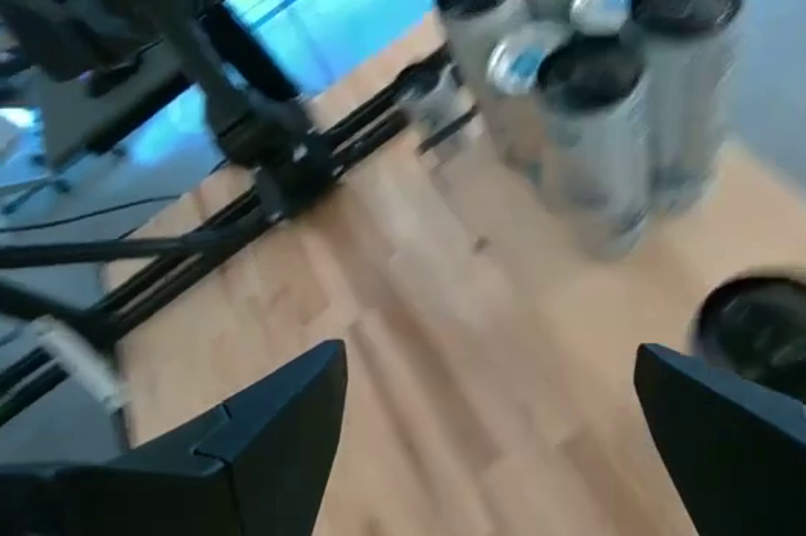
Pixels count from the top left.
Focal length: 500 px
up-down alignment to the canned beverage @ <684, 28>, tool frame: 0.08 m up
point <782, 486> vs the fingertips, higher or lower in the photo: lower
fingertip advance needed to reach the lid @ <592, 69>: 0.17 m
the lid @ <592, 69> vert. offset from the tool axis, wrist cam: 0.06 m up
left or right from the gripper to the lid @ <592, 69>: right
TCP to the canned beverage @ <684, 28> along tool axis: 0.17 m
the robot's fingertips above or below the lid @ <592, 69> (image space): below
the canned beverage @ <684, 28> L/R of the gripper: right
